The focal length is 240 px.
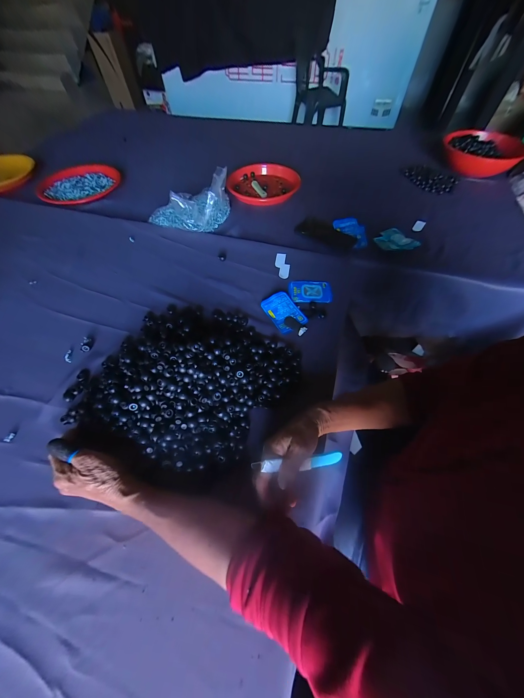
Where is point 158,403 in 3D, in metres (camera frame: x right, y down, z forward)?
(-0.156, 0.082, 0.363)

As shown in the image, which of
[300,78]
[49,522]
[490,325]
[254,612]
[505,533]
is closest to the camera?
[254,612]

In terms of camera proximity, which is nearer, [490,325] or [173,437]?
[173,437]

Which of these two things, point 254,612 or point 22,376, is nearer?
point 254,612

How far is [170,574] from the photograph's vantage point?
308 millimetres

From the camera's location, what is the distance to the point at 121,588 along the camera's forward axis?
298 millimetres

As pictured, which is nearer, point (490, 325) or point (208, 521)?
point (208, 521)

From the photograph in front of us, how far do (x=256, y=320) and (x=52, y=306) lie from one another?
0.452 m

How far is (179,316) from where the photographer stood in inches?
19.39

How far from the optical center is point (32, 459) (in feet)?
1.225

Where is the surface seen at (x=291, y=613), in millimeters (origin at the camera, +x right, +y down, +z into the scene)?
(25, 223, 204)

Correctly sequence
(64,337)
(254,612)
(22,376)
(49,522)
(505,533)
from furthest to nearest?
(64,337)
(22,376)
(49,522)
(505,533)
(254,612)

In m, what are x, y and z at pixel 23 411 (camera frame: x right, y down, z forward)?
(-0.403, 0.107, 0.408)

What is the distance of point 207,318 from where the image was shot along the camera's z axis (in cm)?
50.0

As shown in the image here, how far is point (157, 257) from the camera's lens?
60.3cm

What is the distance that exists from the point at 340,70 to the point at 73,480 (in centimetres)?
271.0

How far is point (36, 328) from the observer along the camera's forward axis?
0.510 meters

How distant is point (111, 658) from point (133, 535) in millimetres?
111

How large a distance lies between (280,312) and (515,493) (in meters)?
0.436

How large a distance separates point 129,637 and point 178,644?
57 mm

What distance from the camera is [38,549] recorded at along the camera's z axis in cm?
31.9

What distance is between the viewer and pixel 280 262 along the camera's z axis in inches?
23.62

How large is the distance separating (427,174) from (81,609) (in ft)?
4.386
